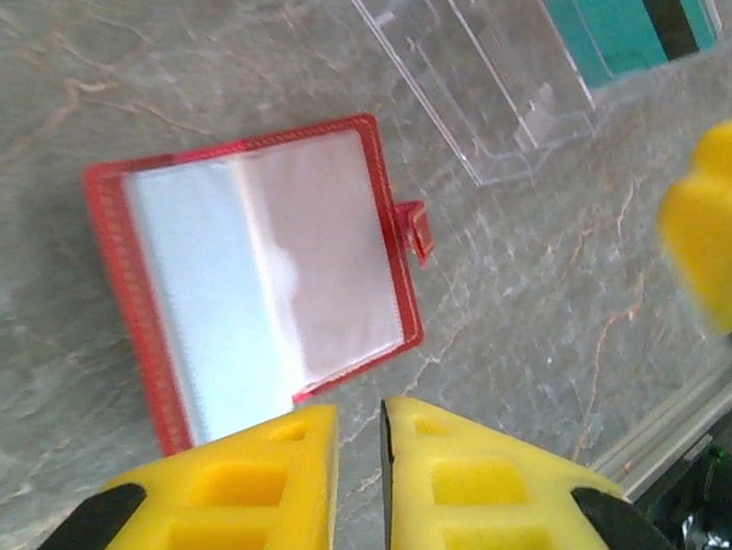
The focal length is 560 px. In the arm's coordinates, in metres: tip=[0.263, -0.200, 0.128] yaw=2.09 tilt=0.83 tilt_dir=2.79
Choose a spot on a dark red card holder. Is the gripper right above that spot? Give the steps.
Dark red card holder: at (261, 277)
Spot straight below the gripper: (151, 344)
Offset right in the picture ≈ 0.040 m
Offset up in the picture ≈ 0.020 m
Picture right, in the arm's axes = (cos(yaw), sin(yaw)) = (cos(2.09), sin(2.09)) = (-0.496, 0.868)
Picture up, in the arm's axes = (-sin(yaw), cos(yaw)) = (-0.868, -0.496)
Move = offset right × picture right + offset up × picture up = 0.040 × (-0.496, 0.868) + 0.020 × (-0.868, -0.496) = (-0.037, 0.025) m
Target = tip + move = (0.263, -0.200) + (-0.037, 0.025) = (0.226, -0.175) m
Length of the move = √((-0.037)² + 0.025²) = 0.045 m
Lined up (within 0.02 m)? 0.045 ≥ 0.02, so no
